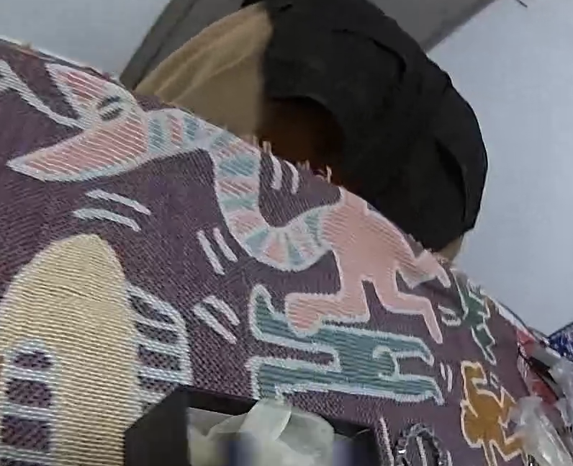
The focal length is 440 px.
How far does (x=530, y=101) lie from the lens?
120.7 centimetres

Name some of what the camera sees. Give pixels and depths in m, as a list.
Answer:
- black jewelry box (158,428): 0.145 m
- dark cap (381,119): 0.600 m

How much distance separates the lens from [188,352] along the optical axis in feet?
0.731

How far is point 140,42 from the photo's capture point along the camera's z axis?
1431mm

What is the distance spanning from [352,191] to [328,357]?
38.9cm

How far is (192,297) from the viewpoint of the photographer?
24.9 cm

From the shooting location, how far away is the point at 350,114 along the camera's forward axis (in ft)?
1.766

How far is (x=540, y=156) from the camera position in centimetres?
112.5

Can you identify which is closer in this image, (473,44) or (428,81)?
(428,81)

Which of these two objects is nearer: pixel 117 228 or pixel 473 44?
pixel 117 228

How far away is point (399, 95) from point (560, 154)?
30.74 inches

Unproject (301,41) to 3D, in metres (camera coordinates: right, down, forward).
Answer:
(0.017, -0.226, 0.486)

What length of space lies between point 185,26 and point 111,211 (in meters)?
1.394

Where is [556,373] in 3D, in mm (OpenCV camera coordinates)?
(363, 169, 490)

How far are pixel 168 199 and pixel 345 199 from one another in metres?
0.173

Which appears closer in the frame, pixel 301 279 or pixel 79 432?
pixel 79 432

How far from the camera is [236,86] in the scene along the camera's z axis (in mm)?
494

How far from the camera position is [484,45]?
1.416m
